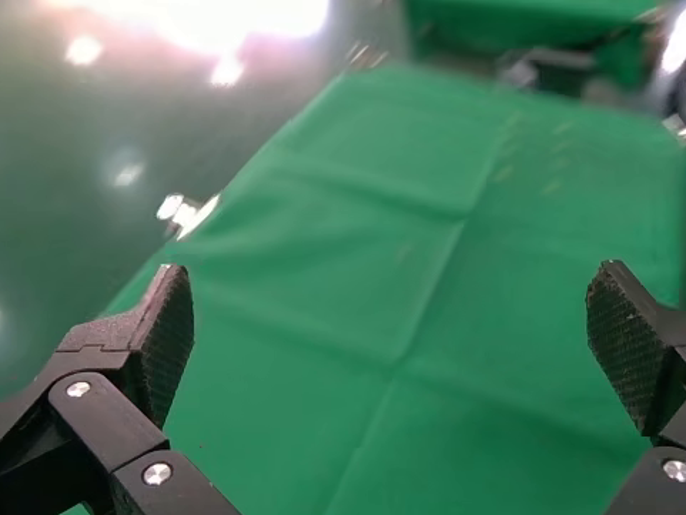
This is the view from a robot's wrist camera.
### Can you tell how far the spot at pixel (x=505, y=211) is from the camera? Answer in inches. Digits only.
32.3

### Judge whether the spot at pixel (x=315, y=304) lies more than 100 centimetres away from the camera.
No.

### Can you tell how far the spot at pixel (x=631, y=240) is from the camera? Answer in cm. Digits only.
79.6

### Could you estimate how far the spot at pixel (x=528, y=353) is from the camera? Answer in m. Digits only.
0.661

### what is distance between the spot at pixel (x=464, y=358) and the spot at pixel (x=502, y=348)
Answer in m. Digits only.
0.046

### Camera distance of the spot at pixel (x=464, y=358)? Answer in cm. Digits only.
65.0

